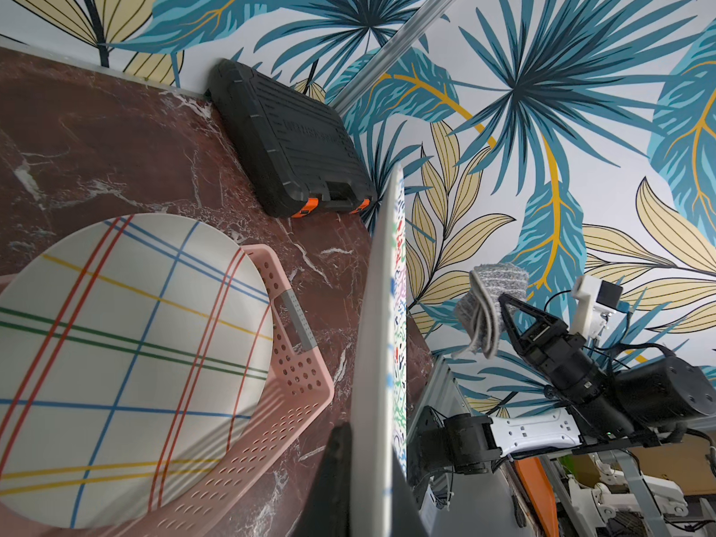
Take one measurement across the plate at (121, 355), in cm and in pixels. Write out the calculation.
Real span ≈ 24.0 cm
Edge pixels: (10, 283), (221, 457)
Span in pixels = sqrt((221 - 10)^2 + (457 - 283)^2) = 273 px
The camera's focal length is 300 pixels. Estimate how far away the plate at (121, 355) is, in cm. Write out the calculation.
Distance from the camera = focal length * real span / span in pixels = 300 * 24.0 / 273 = 26.4 cm
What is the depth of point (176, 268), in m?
0.299
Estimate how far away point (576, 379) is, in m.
0.373
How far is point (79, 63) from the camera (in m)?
0.413
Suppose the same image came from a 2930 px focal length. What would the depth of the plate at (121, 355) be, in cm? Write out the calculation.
Distance from the camera = focal length * real span / span in pixels = 2930 * 24.0 / 273 = 257.6 cm
